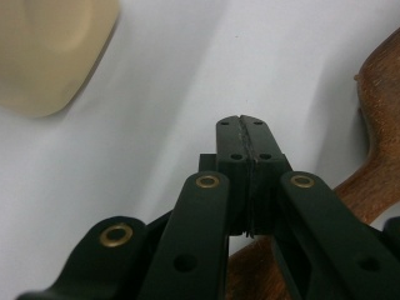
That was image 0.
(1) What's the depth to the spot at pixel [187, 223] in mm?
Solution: 61
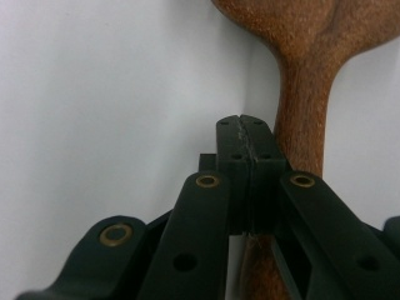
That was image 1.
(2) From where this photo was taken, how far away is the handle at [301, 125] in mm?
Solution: 94
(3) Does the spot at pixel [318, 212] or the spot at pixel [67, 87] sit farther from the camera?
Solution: spot at pixel [67, 87]
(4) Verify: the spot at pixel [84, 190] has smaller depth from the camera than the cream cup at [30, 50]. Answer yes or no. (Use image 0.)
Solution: no
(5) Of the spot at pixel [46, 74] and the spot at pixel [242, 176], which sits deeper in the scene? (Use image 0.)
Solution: spot at pixel [46, 74]
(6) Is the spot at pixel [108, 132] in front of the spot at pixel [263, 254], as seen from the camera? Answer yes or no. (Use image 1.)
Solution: no
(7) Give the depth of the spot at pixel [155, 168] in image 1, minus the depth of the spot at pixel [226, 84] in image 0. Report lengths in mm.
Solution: -22
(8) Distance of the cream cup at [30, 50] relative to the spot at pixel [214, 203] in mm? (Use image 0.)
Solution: 88
